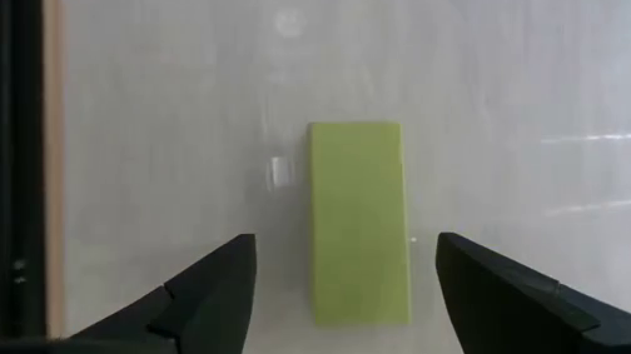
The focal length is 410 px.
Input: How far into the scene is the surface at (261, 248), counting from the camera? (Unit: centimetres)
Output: 13.5 cm
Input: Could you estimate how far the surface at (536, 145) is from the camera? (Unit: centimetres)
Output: 14.4 cm
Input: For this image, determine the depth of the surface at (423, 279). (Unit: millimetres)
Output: 137 mm
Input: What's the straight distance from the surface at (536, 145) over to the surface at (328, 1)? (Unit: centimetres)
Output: 9.0 cm
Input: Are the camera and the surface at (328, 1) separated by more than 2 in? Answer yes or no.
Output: yes
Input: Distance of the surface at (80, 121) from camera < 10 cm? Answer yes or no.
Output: no
